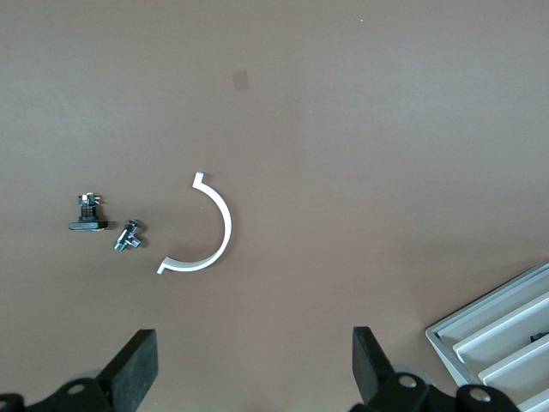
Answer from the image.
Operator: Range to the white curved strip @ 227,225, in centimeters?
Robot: It's 58.0 cm away.
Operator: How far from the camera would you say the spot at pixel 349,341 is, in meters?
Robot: Approximately 0.636 m.
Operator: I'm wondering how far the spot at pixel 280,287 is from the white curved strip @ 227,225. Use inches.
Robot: The distance is about 6.0 in.
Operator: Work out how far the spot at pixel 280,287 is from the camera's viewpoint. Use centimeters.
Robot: 61.4 cm, roughly.
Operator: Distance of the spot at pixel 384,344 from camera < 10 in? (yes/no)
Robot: No
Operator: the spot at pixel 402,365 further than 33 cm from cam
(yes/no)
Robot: Yes
